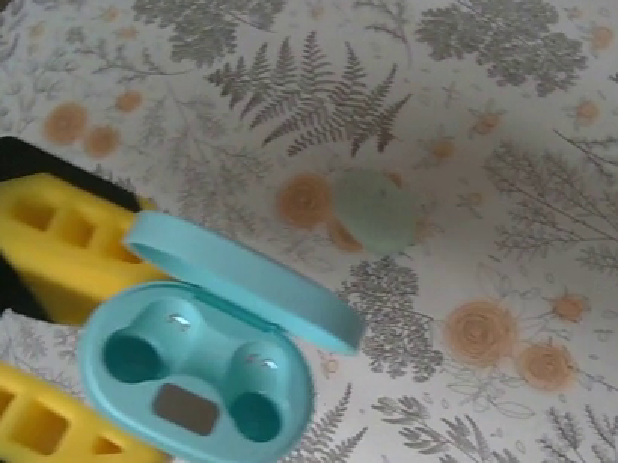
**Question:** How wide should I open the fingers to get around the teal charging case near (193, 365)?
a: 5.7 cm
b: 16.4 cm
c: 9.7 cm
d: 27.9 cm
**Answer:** a

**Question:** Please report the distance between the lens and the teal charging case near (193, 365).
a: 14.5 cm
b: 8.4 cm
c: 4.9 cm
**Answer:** a

